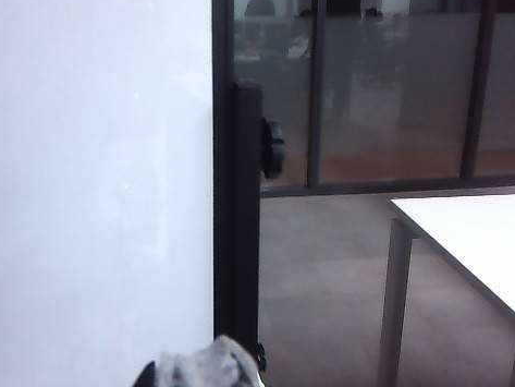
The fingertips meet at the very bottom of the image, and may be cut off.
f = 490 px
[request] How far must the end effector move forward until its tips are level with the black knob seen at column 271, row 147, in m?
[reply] Around 0.278 m to go.
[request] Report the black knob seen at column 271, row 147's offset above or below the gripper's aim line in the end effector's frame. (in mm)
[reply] The up/down move of the end effector in its own frame that lines it up with the black knob seen at column 271, row 147 is 100 mm down.
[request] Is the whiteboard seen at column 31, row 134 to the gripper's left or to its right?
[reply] Left, judging by the image.
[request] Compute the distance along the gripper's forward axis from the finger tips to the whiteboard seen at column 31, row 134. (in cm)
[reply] Roughly 27.4 cm ahead of the tips.
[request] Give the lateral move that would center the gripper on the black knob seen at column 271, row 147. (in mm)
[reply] 51 mm to the right, roughly.
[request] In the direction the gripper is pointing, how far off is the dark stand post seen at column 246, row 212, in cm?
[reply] About 26.4 cm.
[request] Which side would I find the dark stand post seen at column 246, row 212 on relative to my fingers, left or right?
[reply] Looks like right.
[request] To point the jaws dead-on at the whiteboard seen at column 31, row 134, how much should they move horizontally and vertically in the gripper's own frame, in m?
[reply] In the end effector's frame, pointing the fingers straight at the whiteboard seen at column 31, row 134 calls for a shift of 0.133 m to the left and 0.089 m down.
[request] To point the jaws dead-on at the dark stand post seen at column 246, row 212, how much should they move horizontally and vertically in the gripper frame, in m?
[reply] Shift 0.033 m to the right and 0.152 m down.
